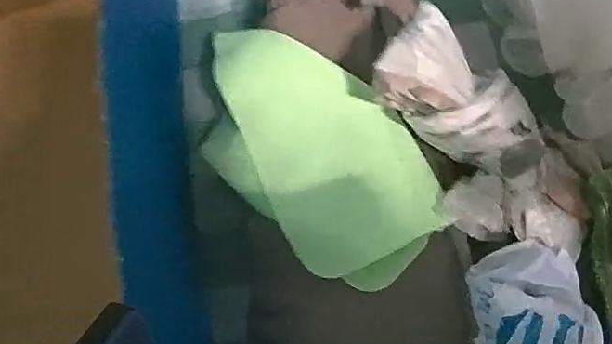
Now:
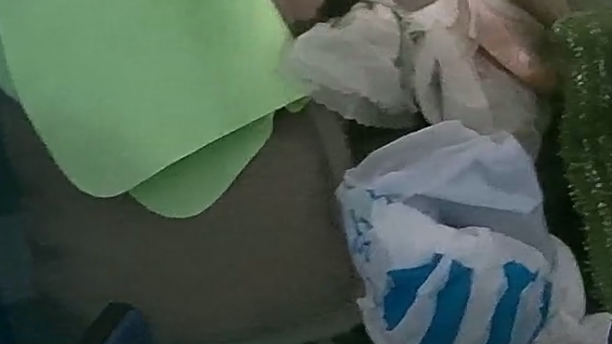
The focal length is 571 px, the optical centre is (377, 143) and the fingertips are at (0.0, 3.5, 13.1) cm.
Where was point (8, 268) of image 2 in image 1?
[224, 321]
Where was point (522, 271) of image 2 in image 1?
[568, 320]
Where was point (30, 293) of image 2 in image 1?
[241, 339]
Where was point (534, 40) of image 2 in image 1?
[578, 188]
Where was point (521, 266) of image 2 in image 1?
[567, 317]
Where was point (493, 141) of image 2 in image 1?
[554, 250]
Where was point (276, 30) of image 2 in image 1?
[434, 185]
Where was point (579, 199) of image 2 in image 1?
[602, 282]
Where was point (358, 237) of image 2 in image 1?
[481, 302]
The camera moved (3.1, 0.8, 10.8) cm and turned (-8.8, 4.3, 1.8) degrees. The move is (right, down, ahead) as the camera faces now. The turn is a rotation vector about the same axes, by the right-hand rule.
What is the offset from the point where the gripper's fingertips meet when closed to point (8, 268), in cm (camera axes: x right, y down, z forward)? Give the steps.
In image 1: (224, 321)
Lens distortion: too large to triangulate
Depth by eye ≈ 16.0 cm
Right of the camera ≈ -12.5 cm
Down from the camera ≈ 4.2 cm
From the fingertips = (right, down, depth) - fingertips = (-12.5, 4.2, 16.0) - (0.0, 3.5, 13.1) = (-12.5, 0.7, 2.9) cm
Between the fingers? no
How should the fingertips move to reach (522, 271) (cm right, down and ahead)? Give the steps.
In image 1: (568, 320)
Lens distortion: too large to triangulate
Depth by eye ≈ 11.5 cm
Right of the camera = (x - centre x) * depth / focal length = (522 - 377) * 11.5 / 571 = 2.9 cm
Down from the camera = (y - centre y) * depth / focal length = (271 - 143) * 11.5 / 571 = 2.6 cm
From the fingertips = (right, down, depth) - fingertips = (2.9, 2.6, 11.5) - (0.0, 3.5, 13.1) = (2.9, -0.9, -1.6) cm
Between the fingers? maybe
